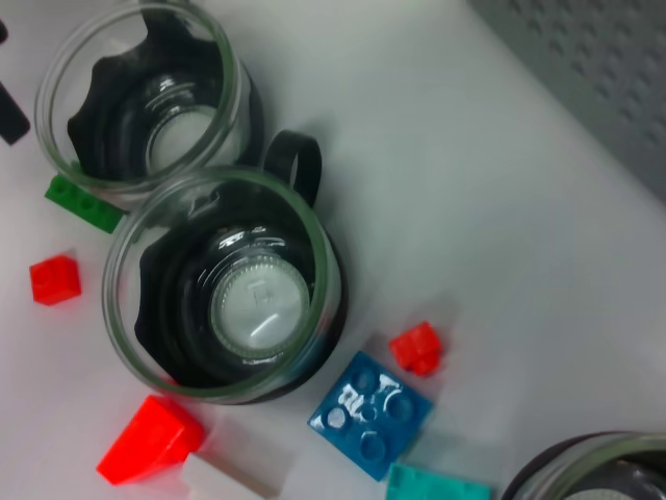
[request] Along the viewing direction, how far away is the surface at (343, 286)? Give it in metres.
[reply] About 0.227 metres.
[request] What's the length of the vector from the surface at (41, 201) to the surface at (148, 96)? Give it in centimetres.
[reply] Straight line: 6.8 centimetres.
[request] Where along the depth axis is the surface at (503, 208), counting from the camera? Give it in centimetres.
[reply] It's about 23.0 centimetres away.
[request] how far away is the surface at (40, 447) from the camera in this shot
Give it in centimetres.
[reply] It's about 24.7 centimetres away.
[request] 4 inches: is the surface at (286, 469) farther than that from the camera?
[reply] yes
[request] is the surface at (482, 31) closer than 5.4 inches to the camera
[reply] no
